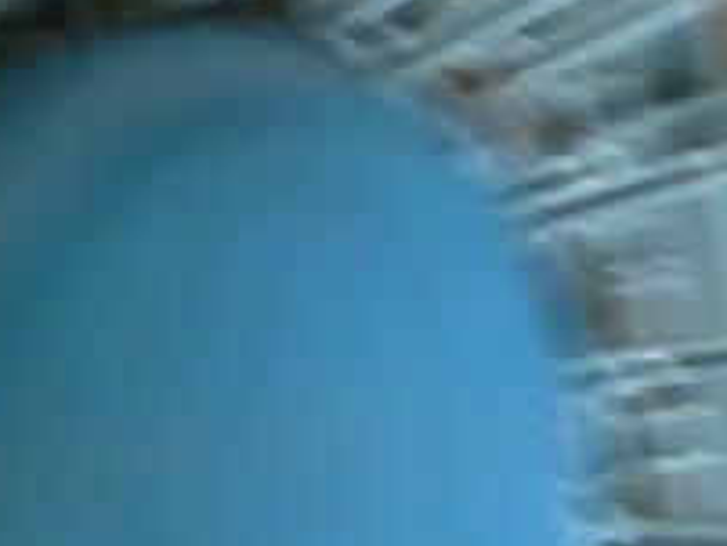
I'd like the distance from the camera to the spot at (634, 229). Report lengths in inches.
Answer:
15.7 in
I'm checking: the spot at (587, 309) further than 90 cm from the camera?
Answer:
nope
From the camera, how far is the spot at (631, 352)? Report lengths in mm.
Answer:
391 mm
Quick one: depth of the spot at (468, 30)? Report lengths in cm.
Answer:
38.3 cm
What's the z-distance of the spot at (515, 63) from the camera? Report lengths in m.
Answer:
0.391 m
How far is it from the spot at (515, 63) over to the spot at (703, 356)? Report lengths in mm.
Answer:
109 mm
